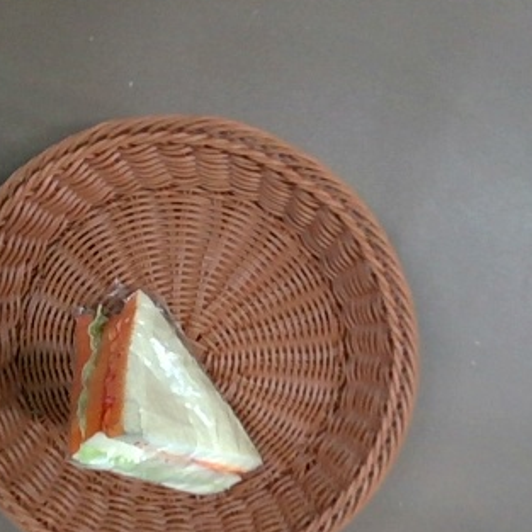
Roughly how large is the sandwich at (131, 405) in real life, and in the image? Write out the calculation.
Physical size ≈ 12.7 cm
Opposite edges: (76, 326), (192, 491)
Size in pixels = sqrt((192 - 76)^2 + (491 - 326)^2) = 202 px
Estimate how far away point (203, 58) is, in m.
0.409
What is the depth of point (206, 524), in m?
0.455
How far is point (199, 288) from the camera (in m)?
0.421
